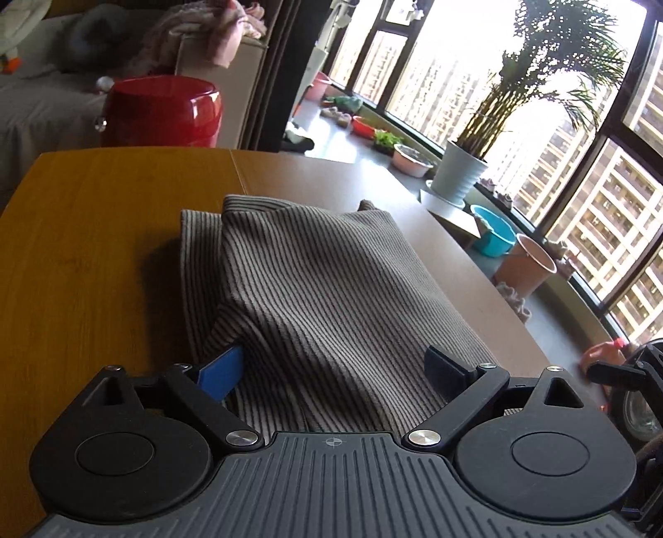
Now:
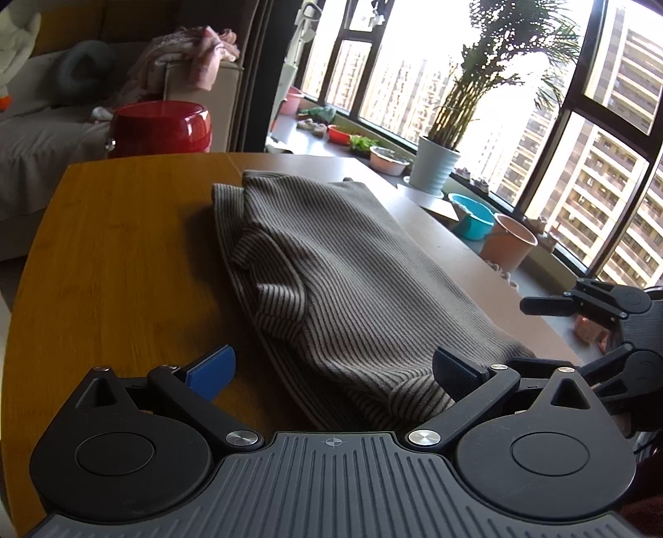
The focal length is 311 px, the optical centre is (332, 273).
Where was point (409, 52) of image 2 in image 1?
[446, 51]
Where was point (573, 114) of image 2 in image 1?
[608, 140]
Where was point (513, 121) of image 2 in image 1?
[546, 139]
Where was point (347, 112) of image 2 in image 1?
[374, 104]
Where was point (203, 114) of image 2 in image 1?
[213, 96]
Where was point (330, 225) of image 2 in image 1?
[357, 296]
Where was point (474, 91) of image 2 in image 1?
[510, 101]
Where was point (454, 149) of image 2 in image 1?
[482, 159]
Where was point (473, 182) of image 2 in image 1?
[496, 195]
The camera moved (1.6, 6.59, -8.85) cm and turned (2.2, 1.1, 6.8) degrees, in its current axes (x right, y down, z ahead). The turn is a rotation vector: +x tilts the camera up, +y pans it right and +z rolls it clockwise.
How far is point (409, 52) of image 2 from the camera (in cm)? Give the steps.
In image 1: (446, 51)
Lens distortion: too large to triangulate
Depth by eye: about 221.8 cm
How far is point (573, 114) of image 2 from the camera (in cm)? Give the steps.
In image 1: (608, 140)
Lens distortion: too large to triangulate
Depth by eye: about 131.4 cm
